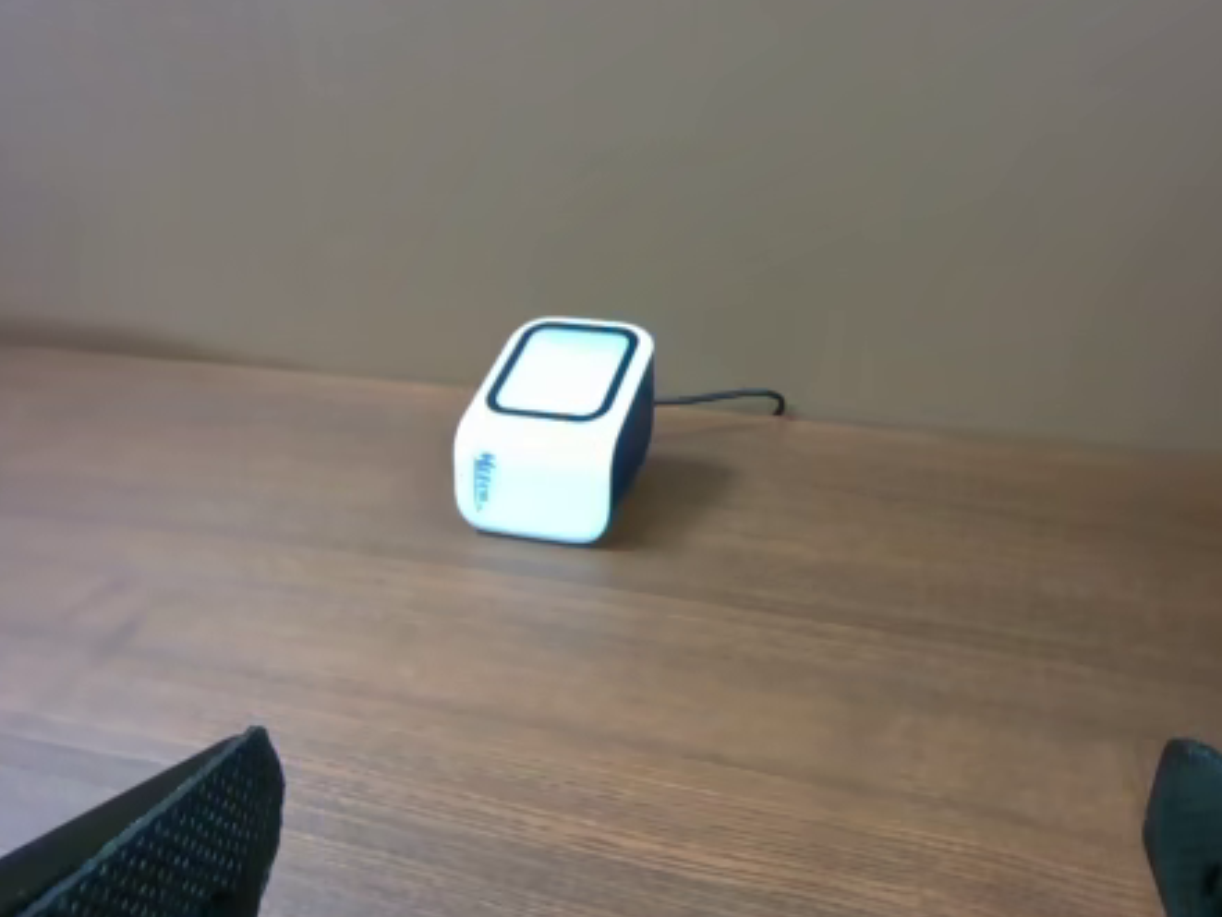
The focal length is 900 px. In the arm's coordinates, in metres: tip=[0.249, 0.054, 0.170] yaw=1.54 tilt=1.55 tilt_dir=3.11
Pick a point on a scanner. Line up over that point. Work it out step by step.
Scanner: pixel (555, 433)
Spot straight below the gripper: below the picture
Offset right in the picture: about -0.084 m
Offset up in the picture: about 0.358 m
Picture right, in the arm's axes = (cos(yaw), sin(yaw)) = (cos(1.54), sin(1.54)) = (0.031, 1.000)
Picture up, in the arm's axes = (-sin(yaw), cos(yaw)) = (-1.000, 0.031)
Move = offset right * picture right + offset up * picture up = -0.084 * (0.031, 1.000) + 0.358 * (-1.000, 0.031) = (-0.361, -0.073) m
New position = tip + move = (0.249, 0.054) + (-0.361, -0.073) = (-0.112, -0.019) m
Distance to move = sqrt((-0.361)^2 + (-0.073)^2) = 0.368 m
Already lined up (within 0.02 m)? 0.368 >= 0.02, so no
